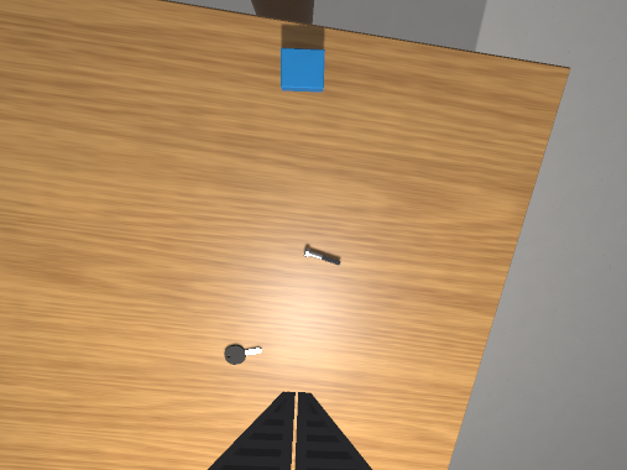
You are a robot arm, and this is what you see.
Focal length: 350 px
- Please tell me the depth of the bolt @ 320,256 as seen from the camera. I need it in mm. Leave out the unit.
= 381
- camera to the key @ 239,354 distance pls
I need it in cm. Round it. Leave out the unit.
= 41
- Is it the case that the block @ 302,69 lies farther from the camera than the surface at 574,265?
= nope
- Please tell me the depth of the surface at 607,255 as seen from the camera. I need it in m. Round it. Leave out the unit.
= 1.35
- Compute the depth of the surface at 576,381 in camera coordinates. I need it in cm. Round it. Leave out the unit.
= 151
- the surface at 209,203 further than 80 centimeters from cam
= nope
